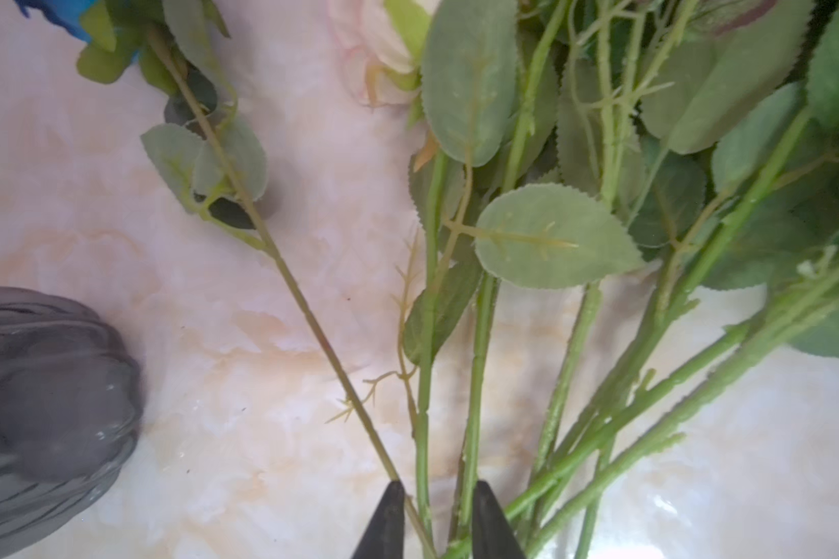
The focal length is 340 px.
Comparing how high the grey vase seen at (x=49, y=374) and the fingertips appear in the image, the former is higher.
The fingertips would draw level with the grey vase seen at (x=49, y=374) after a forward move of 1.8 inches.
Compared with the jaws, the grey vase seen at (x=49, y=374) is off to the left.
